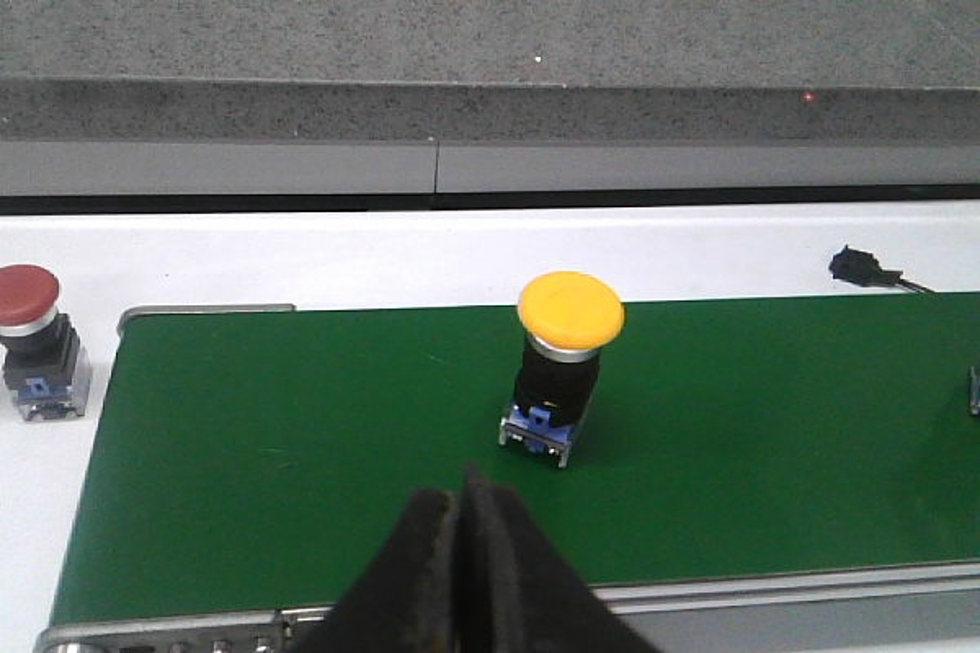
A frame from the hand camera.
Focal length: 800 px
- depth at the yellow button located at <567, 309> (centimetres): 28.5
- forward reach from the gripper tips to the red button located at <12, 294> (centimetres): 25.8
- lateral move to align with the red button located at <12, 294> (centimetres; use signs: + is right): -19.7
